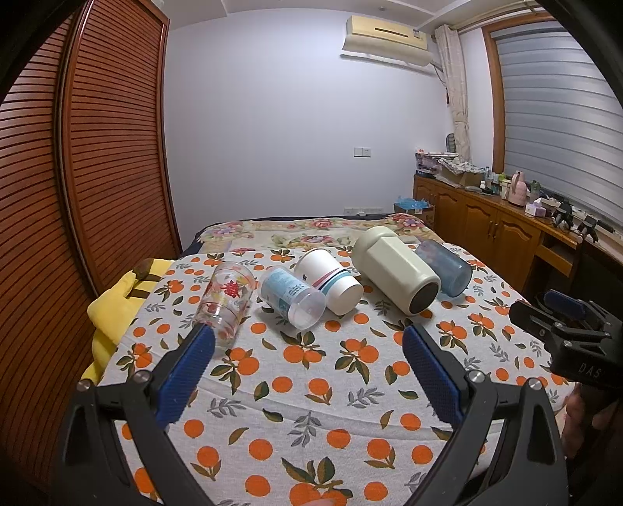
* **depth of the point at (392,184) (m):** 2.3
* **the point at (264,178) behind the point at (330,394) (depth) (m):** 1.9
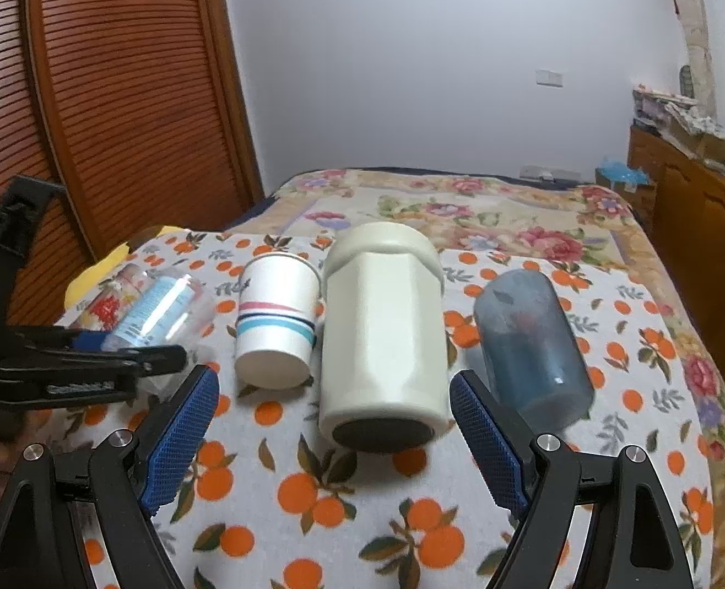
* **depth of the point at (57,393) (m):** 0.1
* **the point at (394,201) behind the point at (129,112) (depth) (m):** 0.4
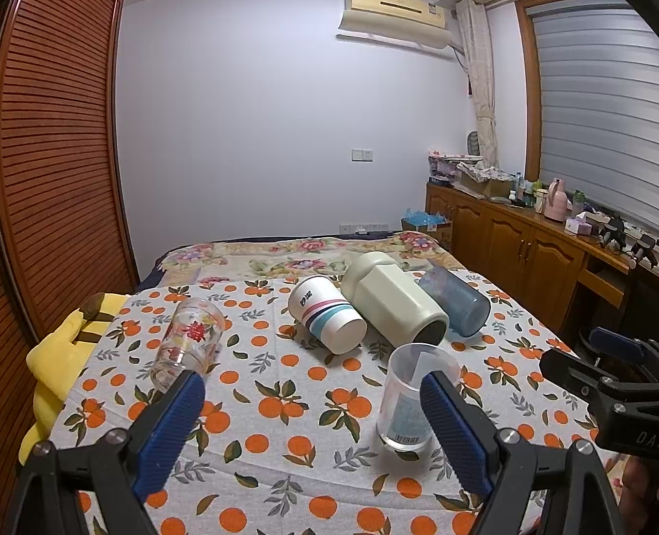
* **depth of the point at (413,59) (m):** 2.0
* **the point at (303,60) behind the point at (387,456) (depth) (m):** 1.6
